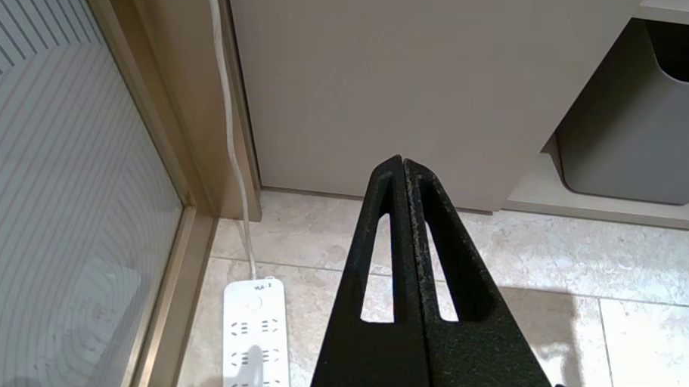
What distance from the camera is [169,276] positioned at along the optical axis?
2.195 feet

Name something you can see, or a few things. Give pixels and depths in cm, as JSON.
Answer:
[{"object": "tiled floor", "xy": [633, 279], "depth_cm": 81.0}]

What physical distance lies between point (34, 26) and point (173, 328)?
454 mm

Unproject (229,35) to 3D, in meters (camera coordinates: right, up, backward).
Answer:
(-0.124, 0.170, -0.534)

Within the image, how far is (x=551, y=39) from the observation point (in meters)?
0.508

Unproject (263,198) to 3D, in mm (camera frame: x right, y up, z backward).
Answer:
(-139, -8, -850)

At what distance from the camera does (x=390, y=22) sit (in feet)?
1.660

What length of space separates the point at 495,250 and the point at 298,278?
331 millimetres

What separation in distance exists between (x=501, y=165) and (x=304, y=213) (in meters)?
0.329

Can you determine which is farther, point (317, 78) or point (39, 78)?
point (317, 78)

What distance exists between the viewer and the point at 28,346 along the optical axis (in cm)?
37.6

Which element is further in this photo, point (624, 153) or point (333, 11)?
point (624, 153)

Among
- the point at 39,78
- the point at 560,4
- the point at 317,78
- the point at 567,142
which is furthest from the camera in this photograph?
the point at 567,142

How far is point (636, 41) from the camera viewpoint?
2.041 feet

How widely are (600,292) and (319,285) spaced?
46.2cm

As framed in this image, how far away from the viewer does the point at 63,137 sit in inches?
15.13

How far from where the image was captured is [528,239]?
835 millimetres

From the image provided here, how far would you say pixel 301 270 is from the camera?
2.596ft
